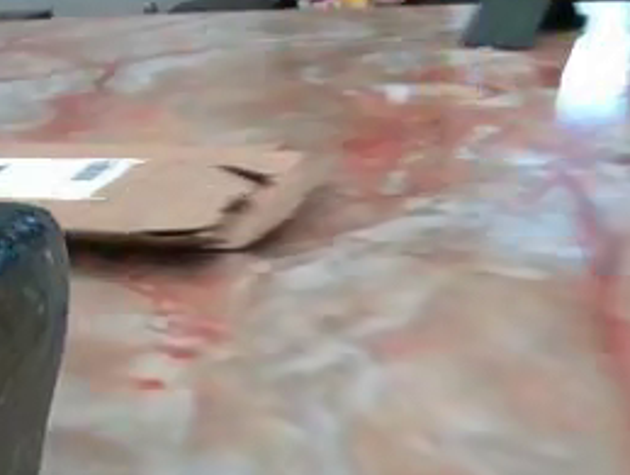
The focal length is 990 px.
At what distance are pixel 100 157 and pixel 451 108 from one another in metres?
0.236

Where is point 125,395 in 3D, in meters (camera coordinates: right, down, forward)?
(-0.065, 0.054, 0.332)

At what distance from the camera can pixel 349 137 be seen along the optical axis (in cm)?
61.0

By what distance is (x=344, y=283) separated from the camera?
40.8 cm

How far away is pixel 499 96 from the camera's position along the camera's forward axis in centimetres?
68.9

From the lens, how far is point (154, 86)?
2.607ft

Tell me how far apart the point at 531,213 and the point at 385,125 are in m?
0.185

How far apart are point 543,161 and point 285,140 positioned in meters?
0.162

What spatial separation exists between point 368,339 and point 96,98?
1.527 ft

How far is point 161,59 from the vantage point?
0.886 meters

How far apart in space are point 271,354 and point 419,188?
186mm

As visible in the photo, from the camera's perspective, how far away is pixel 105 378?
343mm

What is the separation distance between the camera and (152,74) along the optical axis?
2.739 ft

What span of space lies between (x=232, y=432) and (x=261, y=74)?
53.8 cm

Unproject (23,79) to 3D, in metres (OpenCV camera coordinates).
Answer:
(-0.252, -0.135, 0.848)

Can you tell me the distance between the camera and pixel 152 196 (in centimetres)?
47.6

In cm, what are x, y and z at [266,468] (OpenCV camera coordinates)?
(-1.5, 6.9, 28.9)

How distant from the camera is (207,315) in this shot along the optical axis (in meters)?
0.387
